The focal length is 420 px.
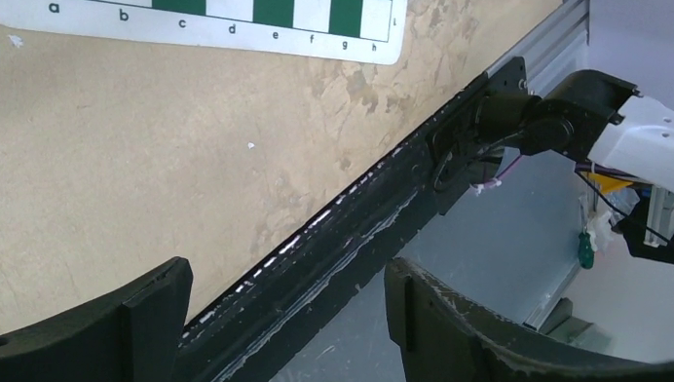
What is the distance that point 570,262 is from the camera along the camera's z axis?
2.918 ft

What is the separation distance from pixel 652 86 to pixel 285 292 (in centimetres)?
63.5

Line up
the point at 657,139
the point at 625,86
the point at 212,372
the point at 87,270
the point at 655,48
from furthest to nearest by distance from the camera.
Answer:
1. the point at 655,48
2. the point at 625,86
3. the point at 657,139
4. the point at 212,372
5. the point at 87,270

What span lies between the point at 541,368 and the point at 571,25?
2.352ft

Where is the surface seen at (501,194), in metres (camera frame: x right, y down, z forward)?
(0.237, 0.005, 0.621)

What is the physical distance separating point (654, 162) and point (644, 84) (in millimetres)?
342

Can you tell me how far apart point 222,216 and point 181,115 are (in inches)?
3.45

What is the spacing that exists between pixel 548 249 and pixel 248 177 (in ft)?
2.157

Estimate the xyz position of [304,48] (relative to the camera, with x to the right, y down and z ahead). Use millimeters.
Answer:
(-28, -118, 346)

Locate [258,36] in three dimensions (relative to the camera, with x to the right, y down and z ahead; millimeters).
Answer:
(-60, -117, 317)

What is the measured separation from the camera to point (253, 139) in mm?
337

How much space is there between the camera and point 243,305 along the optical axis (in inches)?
14.51

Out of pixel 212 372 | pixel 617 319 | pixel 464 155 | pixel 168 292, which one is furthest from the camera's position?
pixel 617 319

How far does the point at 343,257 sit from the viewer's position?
17.11 inches

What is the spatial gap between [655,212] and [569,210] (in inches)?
23.95

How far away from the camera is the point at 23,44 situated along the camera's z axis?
224 mm

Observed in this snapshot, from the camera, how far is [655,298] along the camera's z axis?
2.387 meters

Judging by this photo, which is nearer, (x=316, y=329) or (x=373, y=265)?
(x=316, y=329)

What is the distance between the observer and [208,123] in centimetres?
30.8

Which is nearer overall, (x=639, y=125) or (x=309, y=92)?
(x=309, y=92)

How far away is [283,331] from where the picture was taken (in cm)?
40.2

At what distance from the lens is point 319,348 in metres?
0.444

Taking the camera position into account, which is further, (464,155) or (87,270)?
(464,155)
